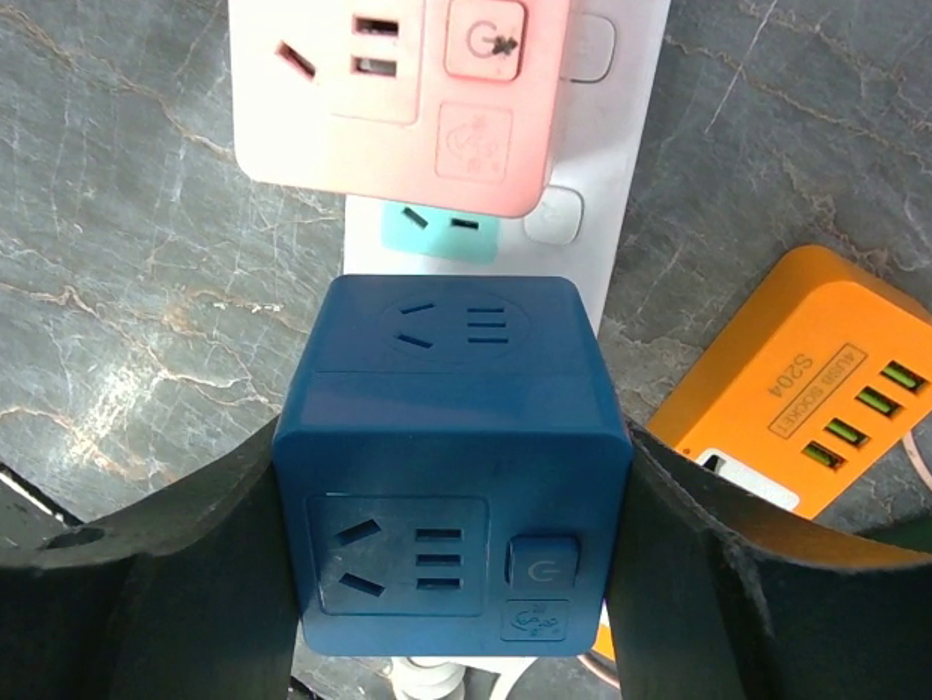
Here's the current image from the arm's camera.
### Suppose the blue cube plug stays put and the orange USB charger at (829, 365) gets nudged away from it. Seen from the camera, does the orange USB charger slide right or left?
right

### Splitting the photo down the middle, which half would be safe to throw away if the orange USB charger is needed, left or right?
left

### With a gradient filter shading the upper part of the frame, which of the white power strip or the orange USB charger receives heavier shading?
the white power strip

